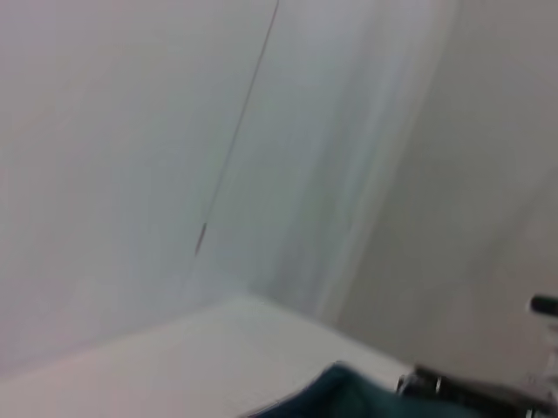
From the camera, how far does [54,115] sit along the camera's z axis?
408 mm

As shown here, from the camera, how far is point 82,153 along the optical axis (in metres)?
0.45

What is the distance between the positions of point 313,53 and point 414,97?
0.80 m

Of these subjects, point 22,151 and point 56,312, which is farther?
point 56,312

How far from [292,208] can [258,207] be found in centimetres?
15.0

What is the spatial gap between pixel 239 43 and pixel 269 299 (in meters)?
0.59

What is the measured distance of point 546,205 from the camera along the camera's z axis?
62.56 inches

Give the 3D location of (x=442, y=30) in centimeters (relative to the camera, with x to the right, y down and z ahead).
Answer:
(46.6, -50.2, 148.0)

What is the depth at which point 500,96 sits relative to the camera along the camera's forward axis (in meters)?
1.61

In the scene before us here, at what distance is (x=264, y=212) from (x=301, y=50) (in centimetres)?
25.5

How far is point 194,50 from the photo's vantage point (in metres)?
0.53

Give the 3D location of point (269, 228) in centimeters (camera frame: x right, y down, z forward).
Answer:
(-0.6, 2.9, 89.9)

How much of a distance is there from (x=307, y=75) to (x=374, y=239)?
3.460 feet

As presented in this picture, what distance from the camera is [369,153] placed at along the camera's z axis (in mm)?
1301

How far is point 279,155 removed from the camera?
810 mm

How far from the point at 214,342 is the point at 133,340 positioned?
11.3 centimetres

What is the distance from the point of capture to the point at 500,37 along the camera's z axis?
1.61 metres

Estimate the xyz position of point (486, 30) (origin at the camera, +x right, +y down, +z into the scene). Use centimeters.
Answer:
(64.3, -54.9, 161.9)

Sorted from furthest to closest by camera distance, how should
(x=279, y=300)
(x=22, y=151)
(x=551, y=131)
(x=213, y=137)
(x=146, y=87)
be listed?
(x=551, y=131), (x=279, y=300), (x=213, y=137), (x=146, y=87), (x=22, y=151)

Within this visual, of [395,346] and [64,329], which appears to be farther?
[395,346]

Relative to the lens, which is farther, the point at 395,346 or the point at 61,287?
the point at 395,346

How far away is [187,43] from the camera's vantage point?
0.52 meters

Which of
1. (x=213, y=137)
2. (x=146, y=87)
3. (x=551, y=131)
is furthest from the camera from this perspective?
(x=551, y=131)
